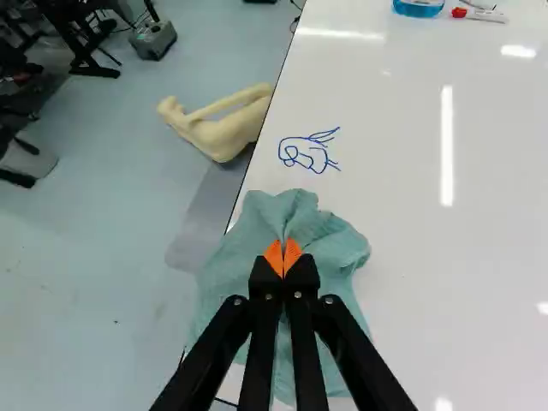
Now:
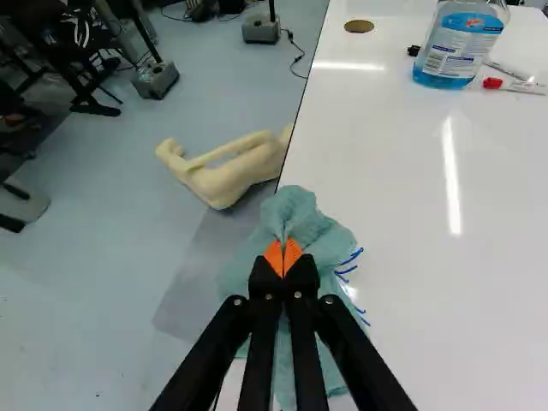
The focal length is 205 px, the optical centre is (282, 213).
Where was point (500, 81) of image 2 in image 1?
[465, 10]
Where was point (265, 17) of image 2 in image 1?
out of view
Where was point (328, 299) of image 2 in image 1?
on the gripper
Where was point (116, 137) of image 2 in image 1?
[117, 97]
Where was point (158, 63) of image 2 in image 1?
[156, 22]
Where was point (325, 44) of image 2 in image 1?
out of view
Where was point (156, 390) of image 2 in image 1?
[168, 315]
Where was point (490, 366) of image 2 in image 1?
[423, 187]
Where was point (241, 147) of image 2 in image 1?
[242, 100]
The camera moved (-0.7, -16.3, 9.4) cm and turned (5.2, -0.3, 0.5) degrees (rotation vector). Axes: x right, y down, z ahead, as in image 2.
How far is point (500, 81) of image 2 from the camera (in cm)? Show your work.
In image 1: (465, 10)
Lens distortion: too large to triangulate
Depth by eye ≈ 36.2 cm
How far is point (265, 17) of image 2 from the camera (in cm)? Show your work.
In image 1: out of view, so can't triangulate
Depth by eye ≈ 193.3 cm
